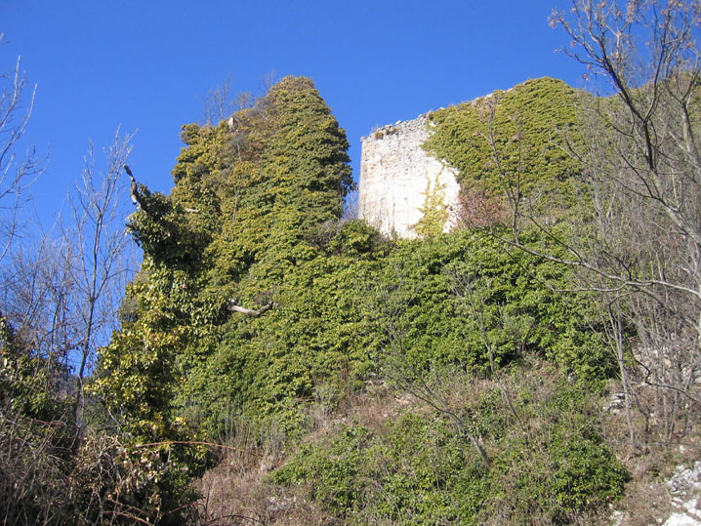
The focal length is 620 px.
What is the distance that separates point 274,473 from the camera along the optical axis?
958cm

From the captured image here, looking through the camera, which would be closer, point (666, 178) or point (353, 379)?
point (666, 178)

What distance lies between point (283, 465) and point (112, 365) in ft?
10.2

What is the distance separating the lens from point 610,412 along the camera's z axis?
27.8 feet

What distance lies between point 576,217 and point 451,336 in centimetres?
327

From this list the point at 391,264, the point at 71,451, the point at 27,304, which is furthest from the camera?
the point at 391,264

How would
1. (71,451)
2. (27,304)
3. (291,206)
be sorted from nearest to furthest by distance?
(71,451) < (27,304) < (291,206)

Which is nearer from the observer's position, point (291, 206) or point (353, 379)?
point (353, 379)

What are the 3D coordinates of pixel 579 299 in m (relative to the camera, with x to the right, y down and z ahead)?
(3.54, 0.56, 9.65)

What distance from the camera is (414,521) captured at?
8.04 metres

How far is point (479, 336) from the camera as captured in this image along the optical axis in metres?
10.3

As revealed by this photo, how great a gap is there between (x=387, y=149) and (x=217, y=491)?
10883 mm

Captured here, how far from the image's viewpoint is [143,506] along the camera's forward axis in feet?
21.0

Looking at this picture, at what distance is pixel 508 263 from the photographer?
10.8 m

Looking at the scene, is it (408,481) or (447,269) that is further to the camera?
(447,269)

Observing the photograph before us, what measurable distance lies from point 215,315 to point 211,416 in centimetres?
240

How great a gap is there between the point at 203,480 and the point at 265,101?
38.4 ft

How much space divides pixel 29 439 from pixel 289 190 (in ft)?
33.4

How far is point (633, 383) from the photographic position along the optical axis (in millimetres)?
8531

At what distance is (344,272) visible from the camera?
12.5m

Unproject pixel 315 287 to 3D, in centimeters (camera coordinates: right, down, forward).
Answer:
(-70, 49, 1258)

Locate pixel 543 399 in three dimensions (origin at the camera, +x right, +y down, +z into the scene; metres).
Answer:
(2.71, 1.92, 8.75)

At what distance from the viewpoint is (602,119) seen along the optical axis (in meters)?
5.09
